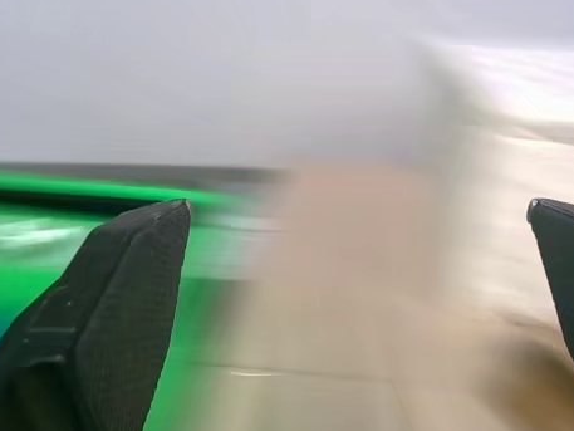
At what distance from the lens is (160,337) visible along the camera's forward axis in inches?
3.30

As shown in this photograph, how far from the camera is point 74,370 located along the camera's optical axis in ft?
0.196

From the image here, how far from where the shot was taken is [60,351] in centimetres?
5.9

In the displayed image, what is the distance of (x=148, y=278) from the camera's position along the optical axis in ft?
0.257

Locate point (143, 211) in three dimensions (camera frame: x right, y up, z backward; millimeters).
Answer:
(-25, 1, -88)

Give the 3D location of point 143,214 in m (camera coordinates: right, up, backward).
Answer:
(-0.024, 0.000, -0.085)

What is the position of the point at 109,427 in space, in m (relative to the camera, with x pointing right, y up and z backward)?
(-0.023, -0.028, -0.067)

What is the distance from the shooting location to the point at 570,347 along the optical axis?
8.5cm

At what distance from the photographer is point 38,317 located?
0.063 meters

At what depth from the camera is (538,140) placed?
0.285m

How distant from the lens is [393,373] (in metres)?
0.316

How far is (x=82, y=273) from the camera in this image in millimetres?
68
